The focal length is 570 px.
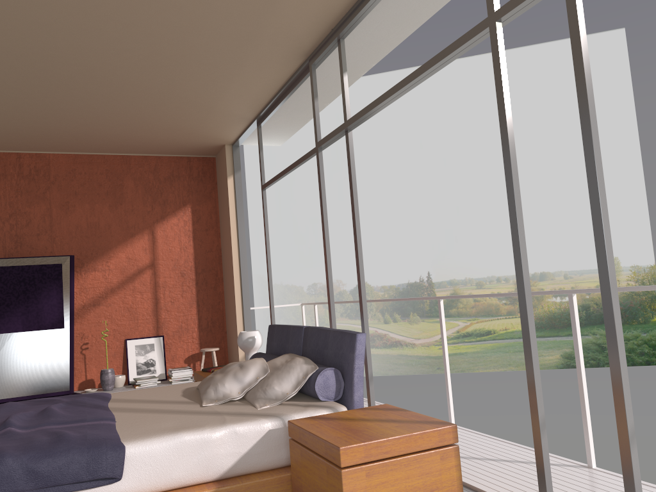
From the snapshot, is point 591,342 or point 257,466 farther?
point 591,342

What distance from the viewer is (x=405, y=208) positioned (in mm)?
23557

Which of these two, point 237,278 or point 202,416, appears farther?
point 237,278

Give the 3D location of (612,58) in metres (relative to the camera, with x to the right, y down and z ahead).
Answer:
(10.84, -7.15, 21.67)

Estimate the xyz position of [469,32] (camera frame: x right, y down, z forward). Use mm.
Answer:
(706, -1064, 2839)

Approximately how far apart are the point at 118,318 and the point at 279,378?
170 inches

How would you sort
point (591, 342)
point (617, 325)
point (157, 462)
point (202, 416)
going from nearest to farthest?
point (617, 325)
point (157, 462)
point (202, 416)
point (591, 342)

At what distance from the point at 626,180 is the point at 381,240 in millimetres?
9549

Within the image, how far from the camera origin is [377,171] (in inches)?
944

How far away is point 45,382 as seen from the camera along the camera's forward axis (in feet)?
20.3

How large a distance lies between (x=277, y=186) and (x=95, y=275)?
18.5 metres

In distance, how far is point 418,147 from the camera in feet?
77.3

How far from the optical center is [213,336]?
743cm

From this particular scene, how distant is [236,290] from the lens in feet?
23.1

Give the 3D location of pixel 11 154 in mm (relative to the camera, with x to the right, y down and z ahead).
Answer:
(-3756, -1090, 6736)

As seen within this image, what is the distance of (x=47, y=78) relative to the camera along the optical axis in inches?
188

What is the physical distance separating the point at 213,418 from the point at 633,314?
70.8 ft

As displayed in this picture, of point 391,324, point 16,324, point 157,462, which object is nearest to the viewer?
point 157,462

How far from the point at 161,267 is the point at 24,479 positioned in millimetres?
5004

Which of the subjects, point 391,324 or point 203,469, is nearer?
point 203,469

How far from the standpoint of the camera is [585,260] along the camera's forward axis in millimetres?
21516

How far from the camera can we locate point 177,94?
5363 mm

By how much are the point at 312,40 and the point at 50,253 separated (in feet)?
14.1
